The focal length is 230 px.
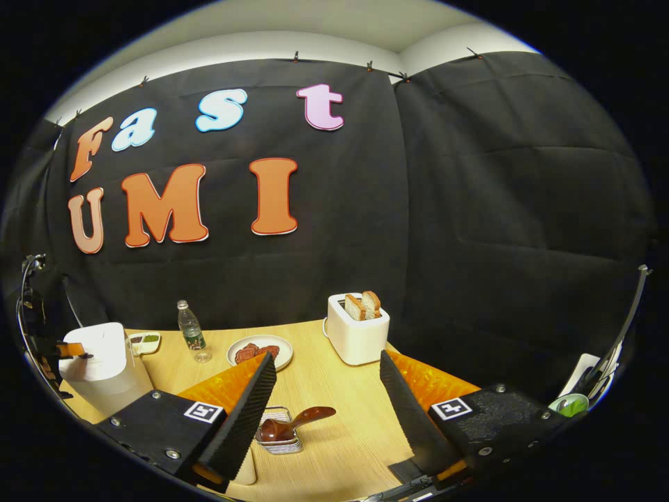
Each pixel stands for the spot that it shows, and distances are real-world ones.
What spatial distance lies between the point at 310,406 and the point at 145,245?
0.827 m

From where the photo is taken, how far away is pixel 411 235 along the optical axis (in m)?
0.924

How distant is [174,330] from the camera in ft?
2.302

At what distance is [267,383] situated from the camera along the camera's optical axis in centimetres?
11.3

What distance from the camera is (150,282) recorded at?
655 mm

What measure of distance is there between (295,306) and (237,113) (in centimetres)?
91.2

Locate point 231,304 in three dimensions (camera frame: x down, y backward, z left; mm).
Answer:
(236, -785, 404)

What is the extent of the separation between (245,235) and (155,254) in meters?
0.380

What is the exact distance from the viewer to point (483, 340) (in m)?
0.608

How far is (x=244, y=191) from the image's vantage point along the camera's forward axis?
28.54 inches

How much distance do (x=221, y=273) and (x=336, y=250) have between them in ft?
1.490

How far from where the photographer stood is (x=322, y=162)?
2.594 feet

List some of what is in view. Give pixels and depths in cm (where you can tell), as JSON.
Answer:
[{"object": "wooden spoon", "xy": [295, 423]}, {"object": "table", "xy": [323, 391], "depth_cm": 44.0}]

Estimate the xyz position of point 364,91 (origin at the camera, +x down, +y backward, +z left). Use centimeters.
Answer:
(-83.2, -77.0, -14.9)

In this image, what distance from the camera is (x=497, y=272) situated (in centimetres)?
58.3

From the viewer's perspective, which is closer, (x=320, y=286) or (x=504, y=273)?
(x=504, y=273)

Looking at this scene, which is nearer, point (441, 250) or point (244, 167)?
point (244, 167)

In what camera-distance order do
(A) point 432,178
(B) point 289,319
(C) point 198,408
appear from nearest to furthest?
(C) point 198,408 → (A) point 432,178 → (B) point 289,319
